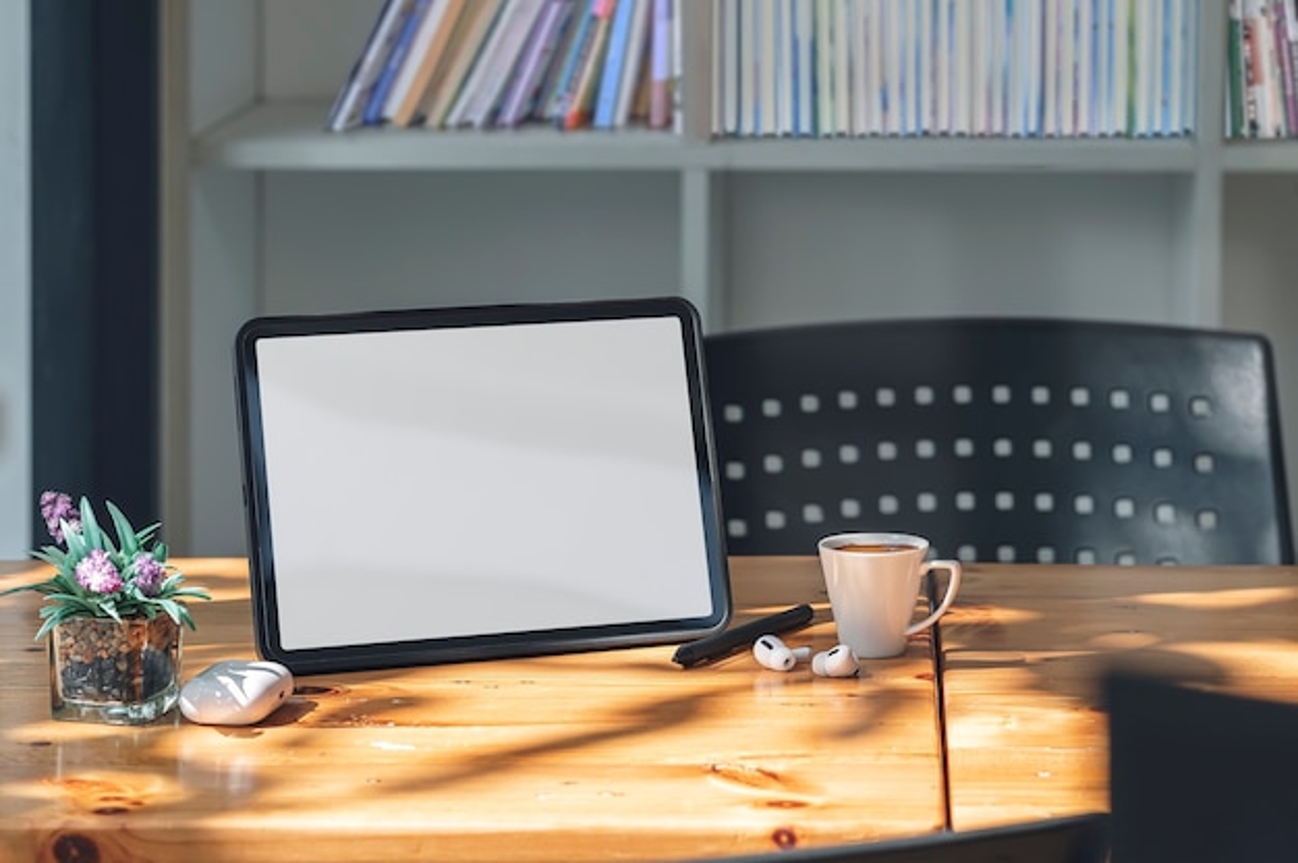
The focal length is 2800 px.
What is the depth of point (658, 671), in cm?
150.8
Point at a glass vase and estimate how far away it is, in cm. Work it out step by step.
Pixel: (115, 669)
Endpoints: (50, 677), (179, 662)
Size in the image = √((179 − 50)² + (677 − 662)²) = 130 px
Actual size ≈ 6.5 cm
Depth = focal length × actual size ÷ size in the image = 2800 × 6.5 ÷ 130 = 140.0 cm
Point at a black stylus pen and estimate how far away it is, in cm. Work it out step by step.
Pixel: (741, 635)
Endpoints: (672, 660), (809, 610)
Size in the image = √((809 − 672)² + (660 − 610)²) = 146 px
Actual size ≈ 8.0 cm
Depth = focal length × actual size ÷ size in the image = 2800 × 8.0 ÷ 146 = 153.4 cm
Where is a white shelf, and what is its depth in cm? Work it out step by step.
Pixel: (641, 152)
Endpoints: (193, 152), (1189, 160)
Size in the image = √((1189 − 193)² + (160 − 152)²) = 996 px
Actual size ≈ 94.5 cm
Depth = focal length × actual size ÷ size in the image = 2800 × 94.5 ÷ 996 = 265.7 cm
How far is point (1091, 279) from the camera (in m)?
2.95
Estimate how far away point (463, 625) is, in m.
1.54
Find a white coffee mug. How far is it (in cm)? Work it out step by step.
Pixel: (880, 590)
Endpoints: (863, 534), (898, 654)
Size in the image = √((898 − 863)² + (654 − 534)²) = 125 px
Actual size ≈ 6.8 cm
Depth = focal length × actual size ÷ size in the image = 2800 × 6.8 ÷ 125 = 152.3 cm
